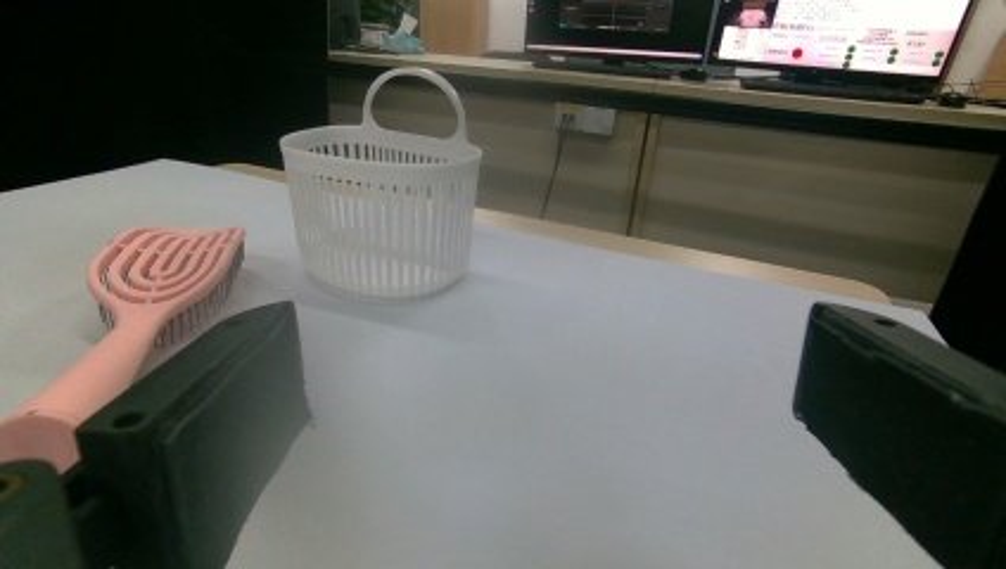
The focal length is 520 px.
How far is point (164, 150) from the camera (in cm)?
112.7
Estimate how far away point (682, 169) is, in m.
1.45
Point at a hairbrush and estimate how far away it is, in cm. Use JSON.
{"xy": [143, 295], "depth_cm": 27.9}
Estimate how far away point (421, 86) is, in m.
1.60
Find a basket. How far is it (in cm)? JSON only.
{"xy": [383, 207], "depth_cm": 31.6}
